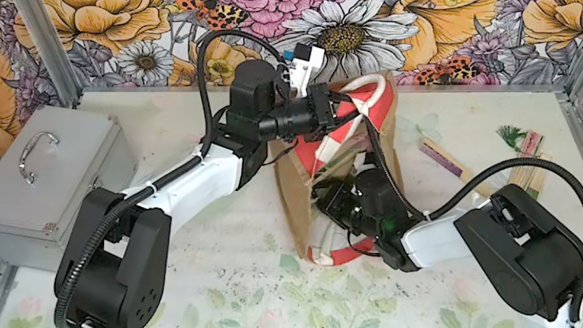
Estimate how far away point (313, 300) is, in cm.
91.7
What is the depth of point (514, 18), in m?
1.13
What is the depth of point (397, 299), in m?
0.92
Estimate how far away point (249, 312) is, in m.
0.90
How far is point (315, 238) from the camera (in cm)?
98.1
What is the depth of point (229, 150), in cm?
70.0
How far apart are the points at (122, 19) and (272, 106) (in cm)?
55.1
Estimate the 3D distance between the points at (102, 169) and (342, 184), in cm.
42.4
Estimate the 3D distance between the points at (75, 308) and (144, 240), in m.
0.11
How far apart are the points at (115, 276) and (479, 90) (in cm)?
100.2
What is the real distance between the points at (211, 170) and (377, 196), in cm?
28.6
